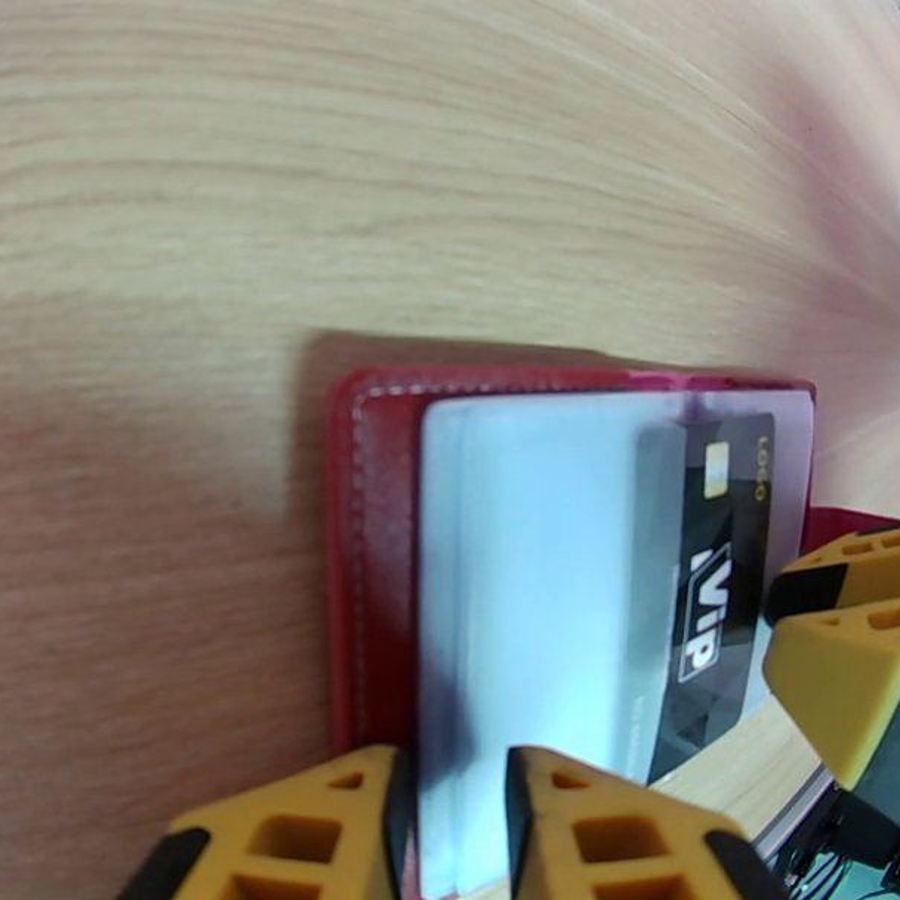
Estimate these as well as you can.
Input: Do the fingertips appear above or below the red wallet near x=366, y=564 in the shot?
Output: Below.
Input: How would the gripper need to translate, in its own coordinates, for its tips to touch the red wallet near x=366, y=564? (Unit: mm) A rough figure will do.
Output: Left by 12mm / up by 36mm / forward by 7mm.
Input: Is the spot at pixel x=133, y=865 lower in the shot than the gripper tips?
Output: Yes.
